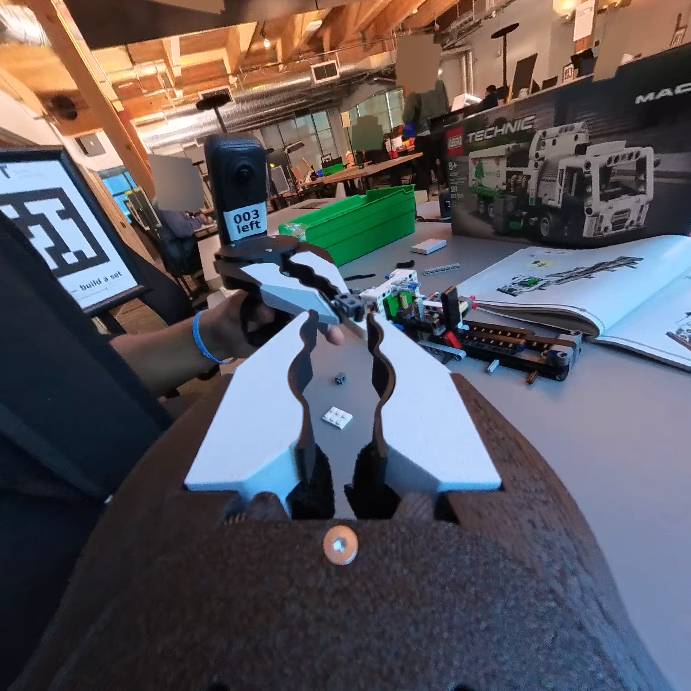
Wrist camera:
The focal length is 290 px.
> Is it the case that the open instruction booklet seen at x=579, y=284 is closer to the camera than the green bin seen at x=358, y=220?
yes
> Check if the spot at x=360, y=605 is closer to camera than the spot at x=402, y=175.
yes
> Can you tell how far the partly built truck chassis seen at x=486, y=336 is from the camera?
Somewhere near 27.3 cm.
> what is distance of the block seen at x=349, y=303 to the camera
Depth: 17.7 cm.
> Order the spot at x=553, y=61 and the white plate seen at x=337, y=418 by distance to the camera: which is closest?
The white plate seen at x=337, y=418 is closer to the camera.
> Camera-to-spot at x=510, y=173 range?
I'd say 43.7 cm.
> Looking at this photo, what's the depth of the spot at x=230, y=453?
Close to 6.9 cm.
